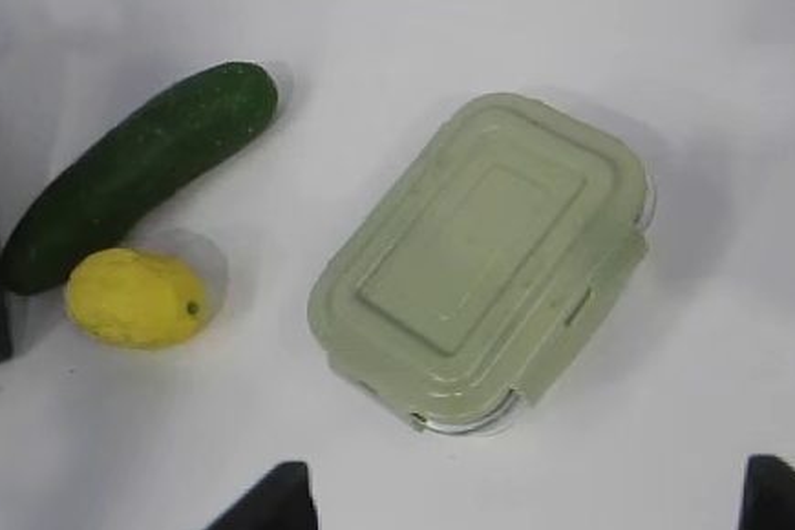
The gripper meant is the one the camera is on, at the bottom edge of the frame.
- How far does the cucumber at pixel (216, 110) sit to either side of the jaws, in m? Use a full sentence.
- I need to move sideways to line up with the cucumber at pixel (216, 110), and the move is 0.149 m left.
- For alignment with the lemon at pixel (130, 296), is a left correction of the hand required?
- Yep.
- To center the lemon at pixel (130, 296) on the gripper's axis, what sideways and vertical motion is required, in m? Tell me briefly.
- Move the gripper 0.173 m left and 0.082 m down.
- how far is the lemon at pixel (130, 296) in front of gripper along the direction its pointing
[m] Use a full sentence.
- In the pointing direction, the distance still to close between the jaws and the lemon at pixel (130, 296) is 0.285 m.
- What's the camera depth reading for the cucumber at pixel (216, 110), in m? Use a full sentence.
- The cucumber at pixel (216, 110) is at a depth of 0.461 m.
